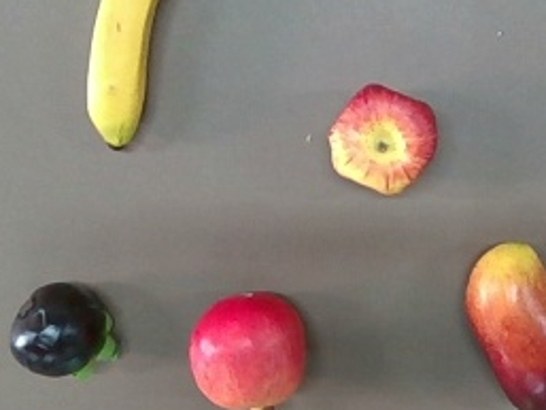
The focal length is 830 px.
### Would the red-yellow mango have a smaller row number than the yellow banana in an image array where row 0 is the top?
No.

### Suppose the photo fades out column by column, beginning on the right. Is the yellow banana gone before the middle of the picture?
No.

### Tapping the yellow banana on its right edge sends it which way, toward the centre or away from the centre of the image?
Away from the centre.

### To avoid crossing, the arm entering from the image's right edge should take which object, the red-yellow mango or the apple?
The red-yellow mango.

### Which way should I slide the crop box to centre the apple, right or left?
Right.

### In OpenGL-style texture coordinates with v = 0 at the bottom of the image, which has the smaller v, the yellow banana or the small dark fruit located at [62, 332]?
The small dark fruit.

